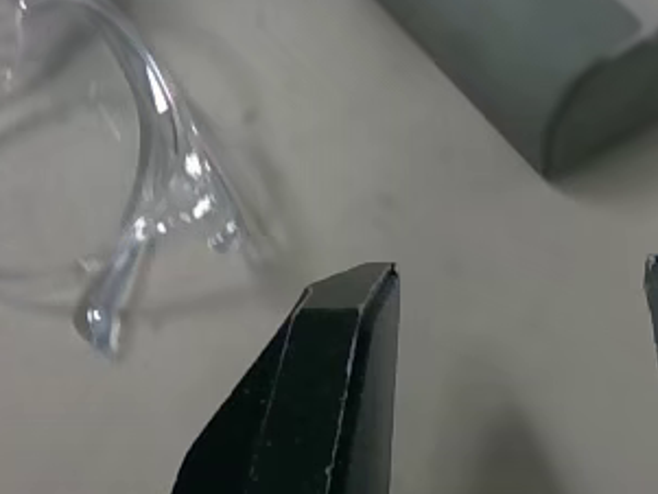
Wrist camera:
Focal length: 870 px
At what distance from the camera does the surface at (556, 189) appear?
15.4 centimeters
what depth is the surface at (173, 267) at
14.5 centimeters
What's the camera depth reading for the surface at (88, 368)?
13.7 centimeters
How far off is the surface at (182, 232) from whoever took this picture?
14.8 centimeters
